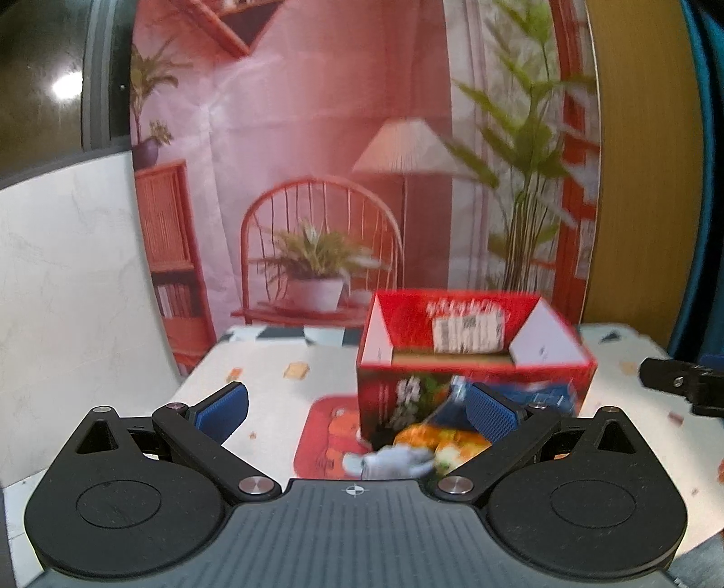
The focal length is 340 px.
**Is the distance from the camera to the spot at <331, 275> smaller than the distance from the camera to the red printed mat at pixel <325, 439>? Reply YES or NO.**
NO.

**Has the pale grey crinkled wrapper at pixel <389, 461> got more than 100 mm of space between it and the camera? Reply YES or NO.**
YES.

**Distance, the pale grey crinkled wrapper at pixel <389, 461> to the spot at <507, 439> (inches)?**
9.7 in

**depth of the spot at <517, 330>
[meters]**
Approximately 0.568 m.

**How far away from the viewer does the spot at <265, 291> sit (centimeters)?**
The camera is 87.1 cm from the spot at <265, 291>.

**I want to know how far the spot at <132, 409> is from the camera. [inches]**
The camera is 41.1 in from the spot at <132, 409>.

